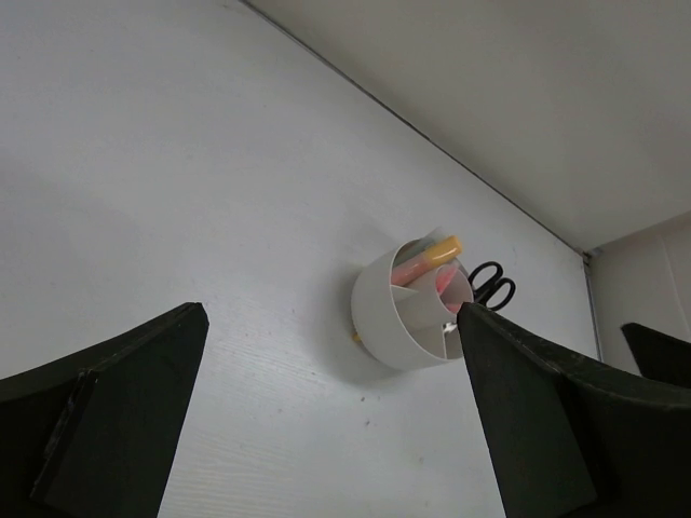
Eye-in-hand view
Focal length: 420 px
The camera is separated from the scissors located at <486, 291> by 49.9cm.
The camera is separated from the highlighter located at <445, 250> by 46.8cm.
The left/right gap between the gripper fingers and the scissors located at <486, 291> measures 17.0cm right.
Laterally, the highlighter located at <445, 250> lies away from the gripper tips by 11.4cm right.
